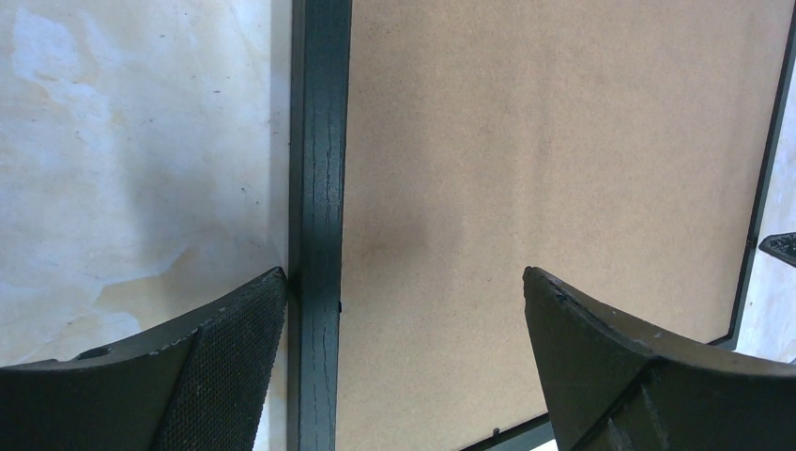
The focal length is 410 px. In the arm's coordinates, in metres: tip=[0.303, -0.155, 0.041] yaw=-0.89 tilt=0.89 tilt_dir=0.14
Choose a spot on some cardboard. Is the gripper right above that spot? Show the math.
Cardboard: at (559, 119)
Going straight down, the gripper lands at: (373, 265)
Error right in the picture ≈ 0.109 m
Error up in the picture ≈ 0.066 m
Picture right, in the arm's axes = (cos(yaw), sin(yaw)) = (cos(-0.89), sin(-0.89)) = (0.629, -0.777)
Picture up, in the arm's axes = (-sin(yaw), cos(yaw)) = (0.777, 0.629)
Move = error right × picture right + error up × picture up = 0.109 × (0.629, -0.777) + 0.066 × (0.777, 0.629) = (0.120, -0.043) m
Goal = tip + move = (0.303, -0.155) + (0.120, -0.043) = (0.423, -0.198) m
Length of the move = √(0.120² + (-0.043)²) = 0.127 m
Lined up (within 0.02 m)? 0.127 ≥ 0.02, so no
